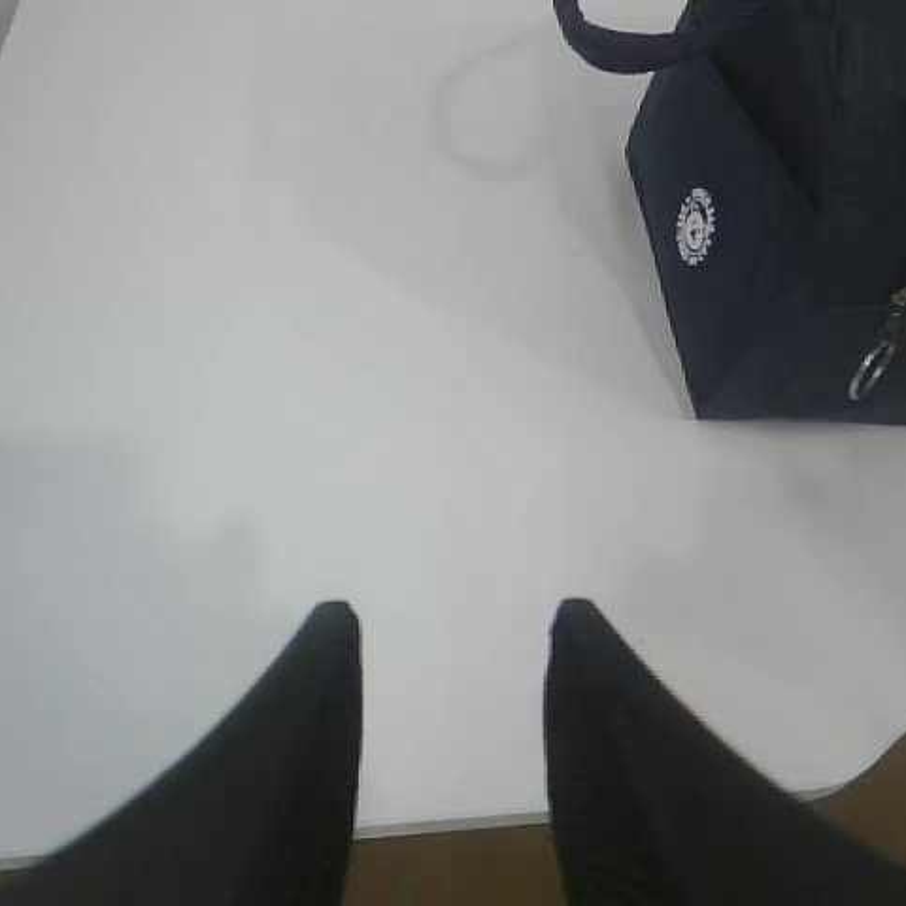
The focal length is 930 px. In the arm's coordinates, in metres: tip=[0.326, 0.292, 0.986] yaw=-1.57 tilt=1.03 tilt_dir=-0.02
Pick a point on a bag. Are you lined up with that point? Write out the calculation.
Bag: pixel (833, 155)
Spot straight below the gripper: below the image
Error right in the image ≈ 0.128 m
Error up in the image ≈ 0.213 m
Image right, in the arm's axes = (cos(yaw), sin(yaw)) = (cos(-1.57), sin(-1.57)) = (0.001, -1.000)
Image up, in the arm's axes = (-sin(yaw), cos(yaw)) = (1.000, 0.001)
Move = error right × image right + error up × image up = 0.128 × (0.001, -1.000) + 0.213 × (1.000, 0.001) = (0.213, -0.128) m
Goal = tip + move = (0.326, 0.292) + (0.213, -0.128) = (0.539, 0.164) m
Length of the move = √(0.213² + (-0.128)²) = 0.249 m
Lined up (within 0.02 m)? 0.249 ≥ 0.02, so no
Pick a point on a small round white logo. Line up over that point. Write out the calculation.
Small round white logo: pixel (697, 216)
Spot straight below the gripper: below the image
Error right in the image ≈ 0.118 m
Error up in the image ≈ 0.283 m
Image right, in the arm's axes = (cos(yaw), sin(yaw)) = (cos(-1.57), sin(-1.57)) = (0.001, -1.000)
Image up, in the arm's axes = (-sin(yaw), cos(yaw)) = (1.000, 0.001)
Move = error right × image right + error up × image up = 0.118 × (0.001, -1.000) + 0.283 × (1.000, 0.001) = (0.283, -0.118) m
Goal = tip + move = (0.326, 0.292) + (0.283, -0.118) = (0.609, 0.174) m
Length of the move = √(0.283² + (-0.118)²) = 0.307 m
Lined up before the move (within 0.02 m)? 0.307 ≥ 0.02, so no
